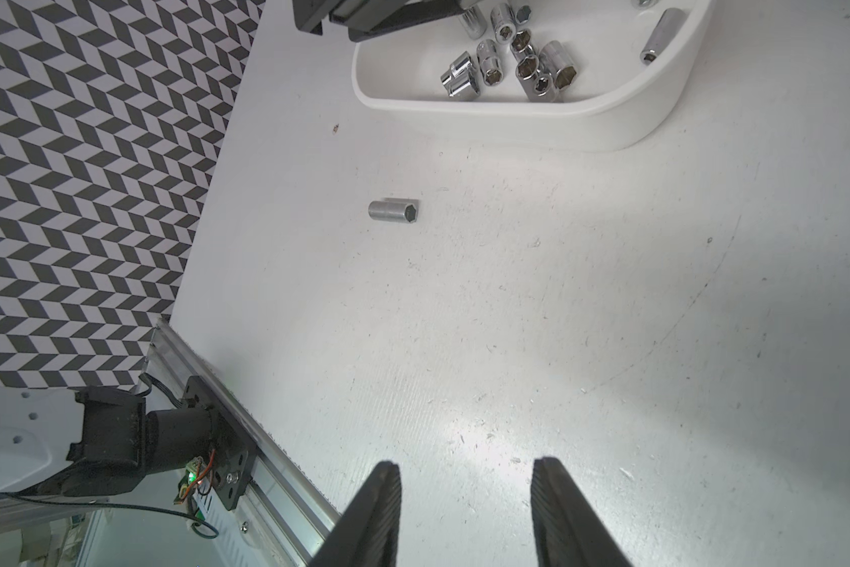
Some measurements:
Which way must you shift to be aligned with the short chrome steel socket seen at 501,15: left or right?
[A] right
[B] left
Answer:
A
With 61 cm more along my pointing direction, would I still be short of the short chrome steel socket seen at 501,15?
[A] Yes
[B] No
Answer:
B
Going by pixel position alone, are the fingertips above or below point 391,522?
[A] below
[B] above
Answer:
B
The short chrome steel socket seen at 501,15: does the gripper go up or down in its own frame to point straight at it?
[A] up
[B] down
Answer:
A
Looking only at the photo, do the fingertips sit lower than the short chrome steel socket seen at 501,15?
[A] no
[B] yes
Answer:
B
